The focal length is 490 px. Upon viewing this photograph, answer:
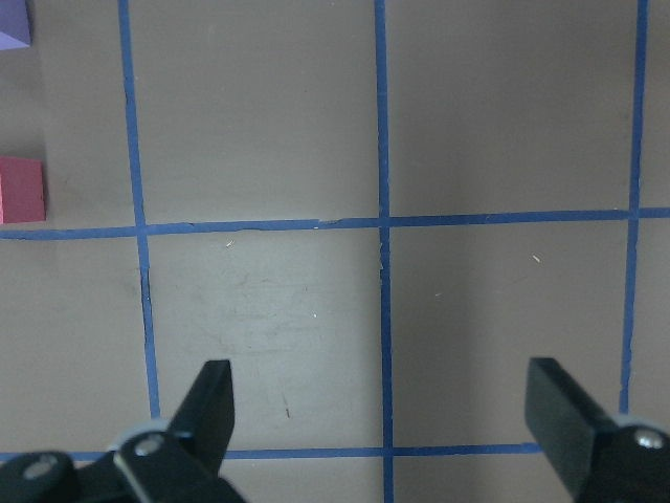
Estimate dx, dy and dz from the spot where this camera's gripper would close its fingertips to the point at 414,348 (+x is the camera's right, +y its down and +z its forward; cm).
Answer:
(6.0, 6.1, 33.6)

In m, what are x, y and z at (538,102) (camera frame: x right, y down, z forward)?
(0.184, -0.139, 0.461)

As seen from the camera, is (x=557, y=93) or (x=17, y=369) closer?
(x=557, y=93)

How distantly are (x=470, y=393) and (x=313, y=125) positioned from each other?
311mm

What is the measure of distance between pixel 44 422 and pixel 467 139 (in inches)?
20.56

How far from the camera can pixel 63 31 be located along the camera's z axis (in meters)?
0.463

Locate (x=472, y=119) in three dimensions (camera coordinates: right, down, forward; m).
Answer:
(0.122, -0.123, 0.465)

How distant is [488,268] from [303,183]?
200 mm

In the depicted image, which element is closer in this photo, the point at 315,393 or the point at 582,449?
the point at 582,449

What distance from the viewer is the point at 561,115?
18.20 inches

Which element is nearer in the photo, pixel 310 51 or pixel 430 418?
pixel 310 51

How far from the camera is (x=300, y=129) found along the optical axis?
470mm

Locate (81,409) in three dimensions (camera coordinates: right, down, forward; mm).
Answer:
(-275, 167, 511)

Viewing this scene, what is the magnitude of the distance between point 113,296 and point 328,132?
0.889 ft

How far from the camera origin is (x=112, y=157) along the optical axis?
477 millimetres

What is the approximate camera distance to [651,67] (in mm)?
455

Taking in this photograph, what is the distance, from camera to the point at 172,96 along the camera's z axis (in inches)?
18.45

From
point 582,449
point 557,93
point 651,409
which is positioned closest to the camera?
point 582,449

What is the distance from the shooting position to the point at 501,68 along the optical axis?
458mm

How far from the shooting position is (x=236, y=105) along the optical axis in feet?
1.536

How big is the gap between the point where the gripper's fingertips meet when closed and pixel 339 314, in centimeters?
33.5

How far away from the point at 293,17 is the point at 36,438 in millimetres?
506

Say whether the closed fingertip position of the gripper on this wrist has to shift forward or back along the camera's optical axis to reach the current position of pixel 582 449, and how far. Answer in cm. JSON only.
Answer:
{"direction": "back", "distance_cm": 4.9}

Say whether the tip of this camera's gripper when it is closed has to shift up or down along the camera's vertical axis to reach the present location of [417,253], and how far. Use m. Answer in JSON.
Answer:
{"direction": "up", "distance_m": 0.035}

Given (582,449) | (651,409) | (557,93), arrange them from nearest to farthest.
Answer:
(582,449), (557,93), (651,409)

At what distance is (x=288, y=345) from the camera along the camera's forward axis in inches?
19.60

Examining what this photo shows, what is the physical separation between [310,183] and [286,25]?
14.8cm
